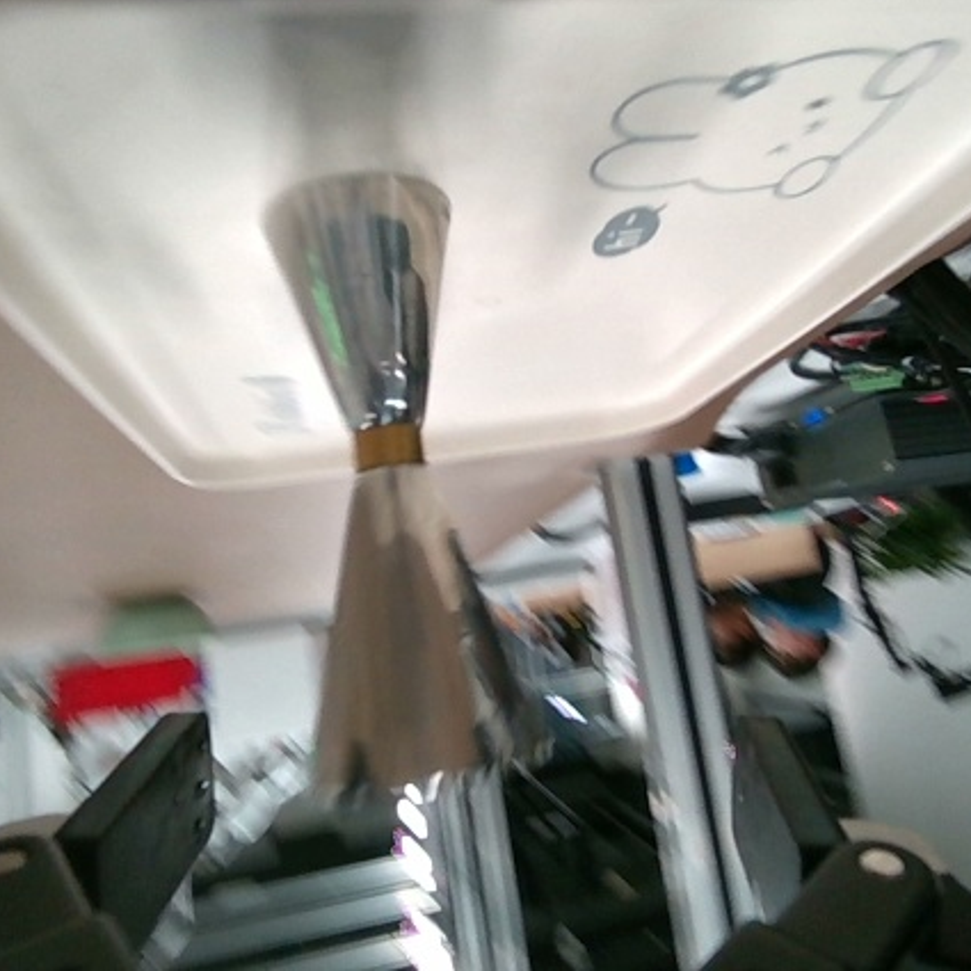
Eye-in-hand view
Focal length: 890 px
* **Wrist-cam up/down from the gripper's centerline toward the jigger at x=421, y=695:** up
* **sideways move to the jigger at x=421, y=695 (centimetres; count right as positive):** -0.8
